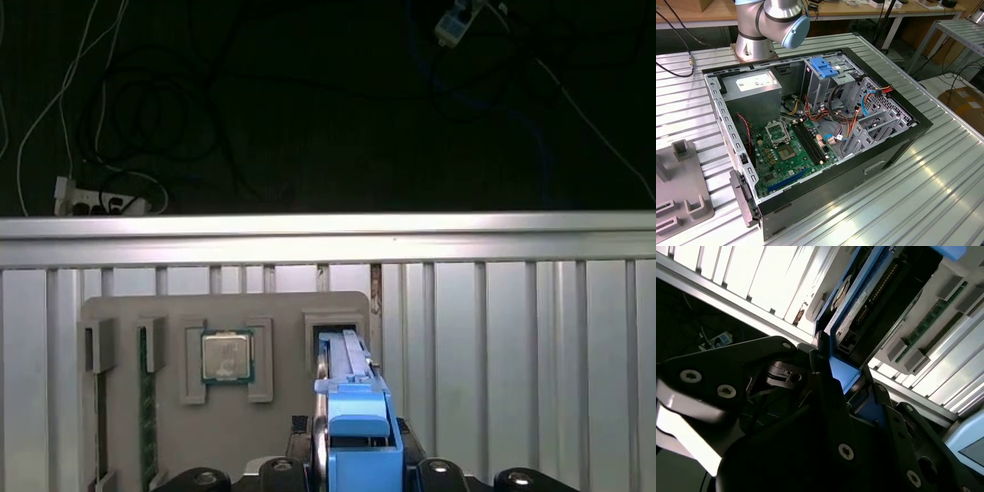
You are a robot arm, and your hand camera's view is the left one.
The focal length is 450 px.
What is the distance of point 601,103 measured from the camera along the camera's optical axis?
1.22 m

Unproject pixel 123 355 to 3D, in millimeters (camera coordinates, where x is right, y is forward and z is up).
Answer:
(-145, 313, -78)

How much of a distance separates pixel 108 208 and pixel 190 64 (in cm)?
43.0

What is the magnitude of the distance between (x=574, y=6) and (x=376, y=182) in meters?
0.72

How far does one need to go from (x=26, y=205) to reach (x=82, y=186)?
0.15 m

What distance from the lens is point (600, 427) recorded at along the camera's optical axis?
0.34m

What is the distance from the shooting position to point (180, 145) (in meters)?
1.16

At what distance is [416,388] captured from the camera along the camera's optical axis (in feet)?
1.09

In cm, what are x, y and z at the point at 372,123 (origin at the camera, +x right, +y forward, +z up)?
(11.7, 118.2, 32.1)

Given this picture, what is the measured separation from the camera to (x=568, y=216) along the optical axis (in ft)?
1.11

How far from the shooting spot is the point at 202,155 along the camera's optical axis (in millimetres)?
1163

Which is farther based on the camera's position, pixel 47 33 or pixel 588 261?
pixel 47 33

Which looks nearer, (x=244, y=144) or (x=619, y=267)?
(x=619, y=267)

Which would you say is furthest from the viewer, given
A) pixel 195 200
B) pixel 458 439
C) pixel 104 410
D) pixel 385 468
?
pixel 195 200

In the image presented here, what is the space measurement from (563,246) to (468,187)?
887 mm

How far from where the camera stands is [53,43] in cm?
117.0

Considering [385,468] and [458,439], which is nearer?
[385,468]

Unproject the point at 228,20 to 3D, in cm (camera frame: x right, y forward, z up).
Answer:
(-26.0, 117.3, 58.9)

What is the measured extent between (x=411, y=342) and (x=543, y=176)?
104.6 cm

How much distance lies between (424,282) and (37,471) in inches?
12.49

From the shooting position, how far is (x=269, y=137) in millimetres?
1170

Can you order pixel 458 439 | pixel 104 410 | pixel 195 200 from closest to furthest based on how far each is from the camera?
1. pixel 104 410
2. pixel 458 439
3. pixel 195 200

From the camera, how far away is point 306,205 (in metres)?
1.17
